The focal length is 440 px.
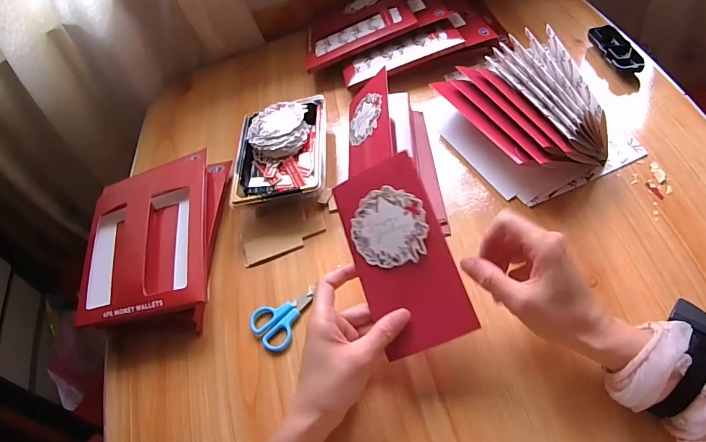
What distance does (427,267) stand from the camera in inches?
14.85

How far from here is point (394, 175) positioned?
403mm

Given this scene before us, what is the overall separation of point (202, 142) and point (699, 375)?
0.698 m

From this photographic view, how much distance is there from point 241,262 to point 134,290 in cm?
13.7

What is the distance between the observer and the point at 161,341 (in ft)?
1.625

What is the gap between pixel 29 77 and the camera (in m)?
0.673

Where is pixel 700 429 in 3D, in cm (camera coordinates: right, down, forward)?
(25.5, 17.8, 23.8)

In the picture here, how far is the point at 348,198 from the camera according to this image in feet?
1.374

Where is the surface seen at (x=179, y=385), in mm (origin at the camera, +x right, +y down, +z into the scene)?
(-195, 185, 443)

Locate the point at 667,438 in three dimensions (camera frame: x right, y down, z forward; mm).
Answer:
(260, 207, 283)

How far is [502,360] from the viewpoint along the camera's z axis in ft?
1.241

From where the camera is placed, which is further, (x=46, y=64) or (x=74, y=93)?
(x=74, y=93)

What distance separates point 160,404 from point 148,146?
0.445m

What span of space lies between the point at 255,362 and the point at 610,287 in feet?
1.201

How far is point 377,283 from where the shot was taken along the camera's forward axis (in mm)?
395

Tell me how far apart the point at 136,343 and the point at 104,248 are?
0.425 feet

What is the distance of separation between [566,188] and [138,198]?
1.749ft

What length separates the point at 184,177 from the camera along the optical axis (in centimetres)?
55.1

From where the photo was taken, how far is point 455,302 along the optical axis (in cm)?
36.5
